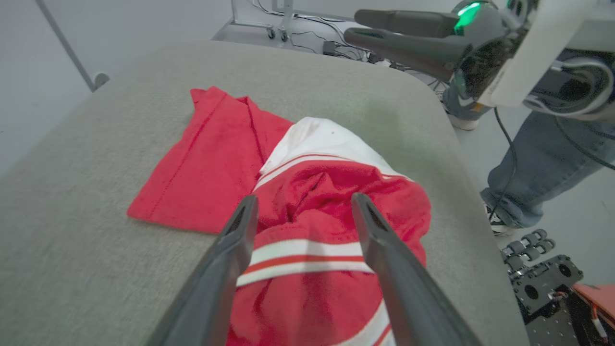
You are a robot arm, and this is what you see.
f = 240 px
Q: How much further from the lens than the jersey at (211, 168) is the spot at pixel (144, 93)?
Options: 0.063 metres | 0.094 metres
A: 0.063 metres
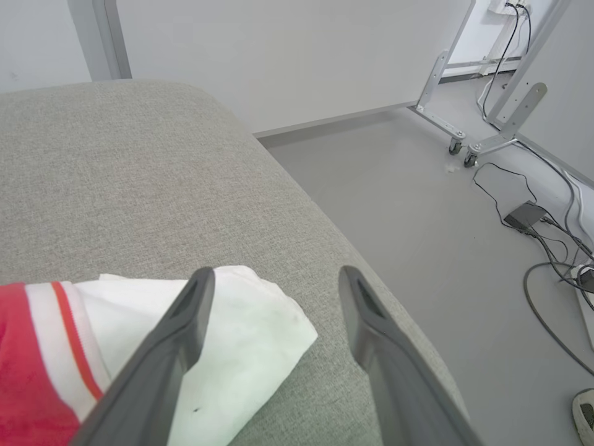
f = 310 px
Q: How much further from the lens than the garment at (245, 321) is the spot at pixel (544, 409)?
Options: 0.389 metres | 0.106 metres | 0.204 metres
A: 0.389 metres
